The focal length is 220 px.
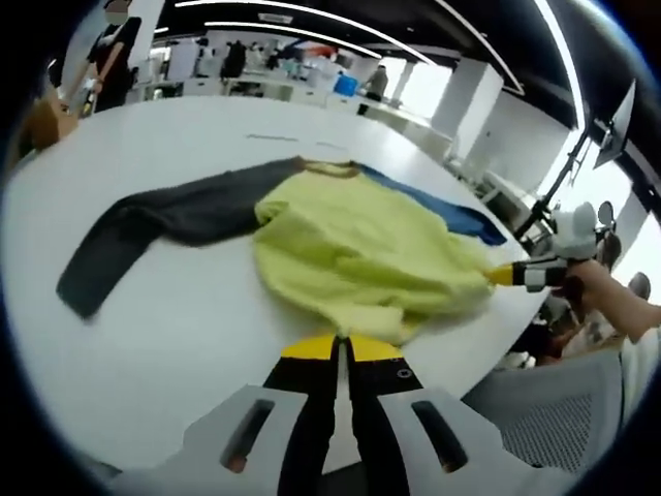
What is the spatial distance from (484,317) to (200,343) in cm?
32.8

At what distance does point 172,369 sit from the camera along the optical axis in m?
0.107

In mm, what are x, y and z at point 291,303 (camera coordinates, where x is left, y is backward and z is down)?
(42, -184, 51)

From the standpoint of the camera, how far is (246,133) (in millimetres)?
440

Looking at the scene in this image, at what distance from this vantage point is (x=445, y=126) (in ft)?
11.139

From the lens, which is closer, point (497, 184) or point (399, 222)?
point (399, 222)

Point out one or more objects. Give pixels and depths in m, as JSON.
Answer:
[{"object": "grey sleeve", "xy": [155, 222], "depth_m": 0.175}]

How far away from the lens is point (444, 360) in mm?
182

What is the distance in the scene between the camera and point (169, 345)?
0.118m

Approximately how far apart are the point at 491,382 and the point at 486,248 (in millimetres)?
299

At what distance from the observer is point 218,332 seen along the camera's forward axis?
14.3 cm

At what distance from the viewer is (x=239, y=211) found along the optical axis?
236 mm

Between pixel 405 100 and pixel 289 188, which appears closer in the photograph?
pixel 289 188

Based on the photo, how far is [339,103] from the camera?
2.082 m

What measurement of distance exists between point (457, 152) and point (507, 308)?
3.552 meters

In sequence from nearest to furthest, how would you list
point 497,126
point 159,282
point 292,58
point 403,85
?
1. point 159,282
2. point 497,126
3. point 292,58
4. point 403,85

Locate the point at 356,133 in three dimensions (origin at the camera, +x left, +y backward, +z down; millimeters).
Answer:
(-59, -703, -389)

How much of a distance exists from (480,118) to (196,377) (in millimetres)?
4808
